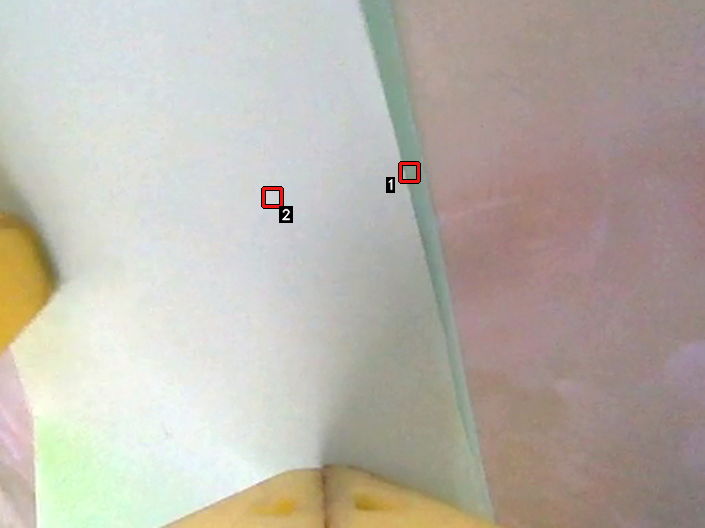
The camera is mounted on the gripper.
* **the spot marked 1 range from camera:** 7.2 cm
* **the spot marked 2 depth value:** 8.4 cm
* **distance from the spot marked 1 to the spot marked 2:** 2.0 cm
